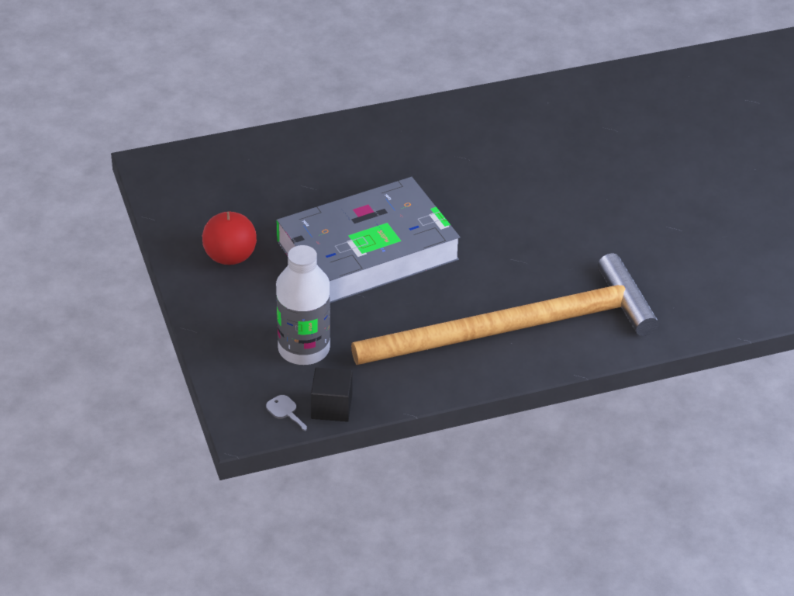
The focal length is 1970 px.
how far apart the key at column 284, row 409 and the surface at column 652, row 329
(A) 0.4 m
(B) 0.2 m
(A) 0.4 m
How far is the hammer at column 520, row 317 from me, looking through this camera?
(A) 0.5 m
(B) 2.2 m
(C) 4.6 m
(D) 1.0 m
(B) 2.2 m
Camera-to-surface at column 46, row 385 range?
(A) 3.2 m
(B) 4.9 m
(A) 3.2 m
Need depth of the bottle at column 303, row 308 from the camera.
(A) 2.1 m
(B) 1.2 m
(A) 2.1 m
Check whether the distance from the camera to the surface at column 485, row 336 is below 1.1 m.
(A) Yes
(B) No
(B) No
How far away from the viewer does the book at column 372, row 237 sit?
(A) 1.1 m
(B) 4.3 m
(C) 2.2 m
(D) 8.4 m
(C) 2.2 m
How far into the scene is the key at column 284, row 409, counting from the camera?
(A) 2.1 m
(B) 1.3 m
(A) 2.1 m
